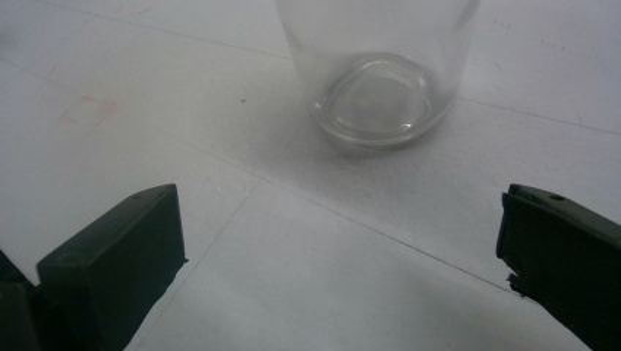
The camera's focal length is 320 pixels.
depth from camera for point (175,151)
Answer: Its depth is about 20.1 centimetres.
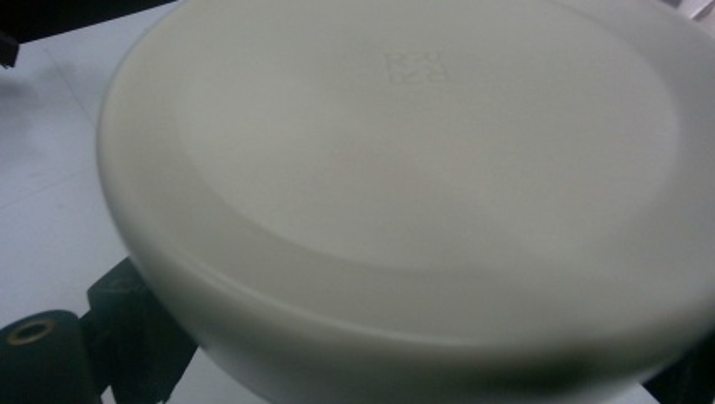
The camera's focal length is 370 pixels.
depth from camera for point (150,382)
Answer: Its depth is about 7.1 centimetres.
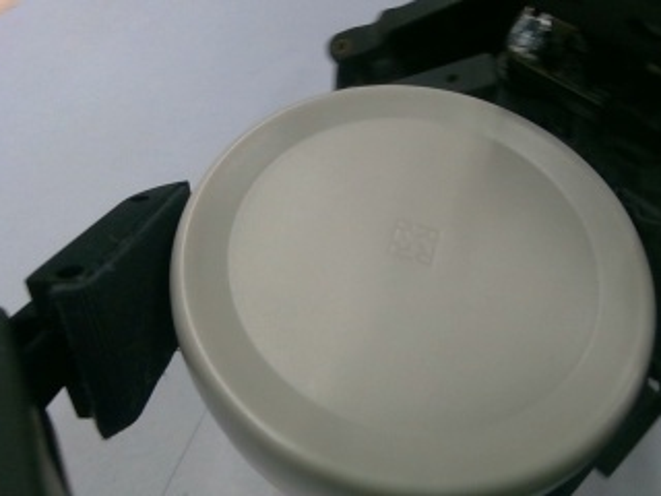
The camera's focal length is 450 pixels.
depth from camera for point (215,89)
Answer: Its depth is about 33.5 centimetres.
